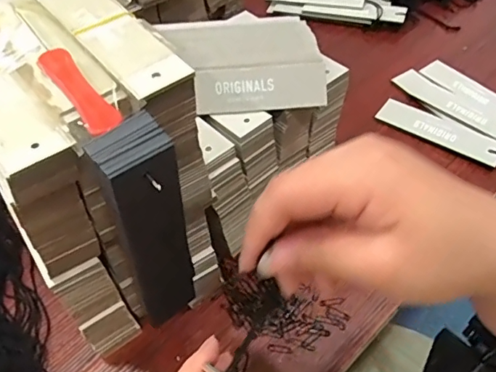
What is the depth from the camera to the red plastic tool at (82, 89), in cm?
23.7
